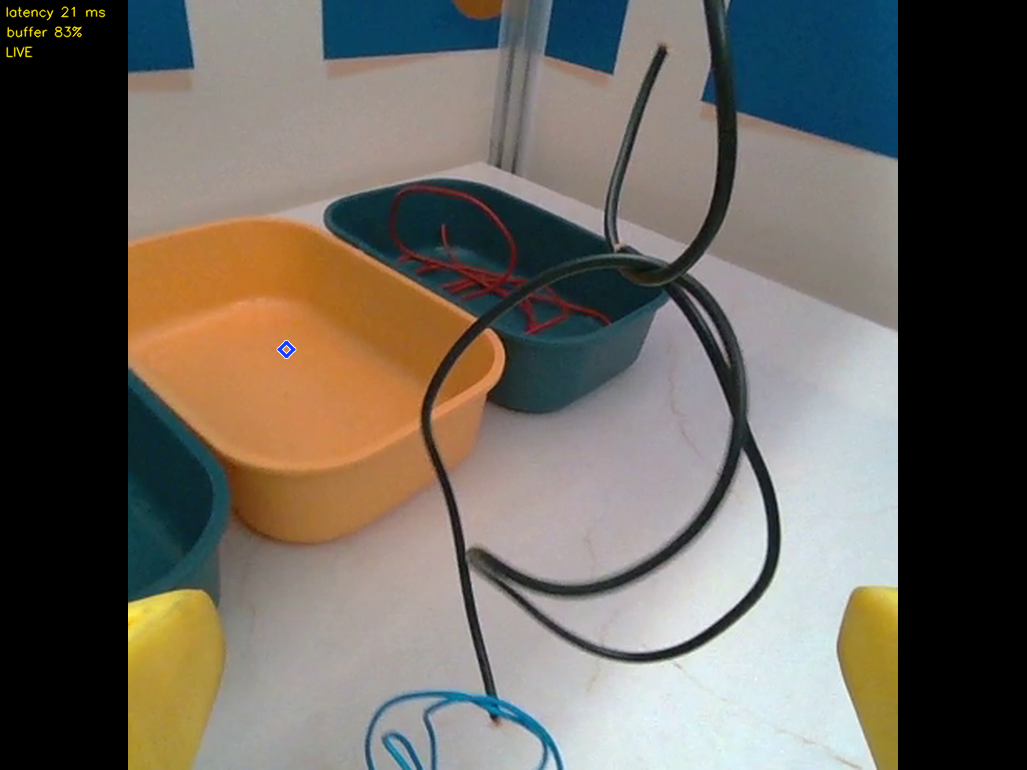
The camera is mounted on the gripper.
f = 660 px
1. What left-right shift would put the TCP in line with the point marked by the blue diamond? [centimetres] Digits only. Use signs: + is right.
-15.8
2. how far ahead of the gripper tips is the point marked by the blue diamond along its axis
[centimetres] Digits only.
32.9
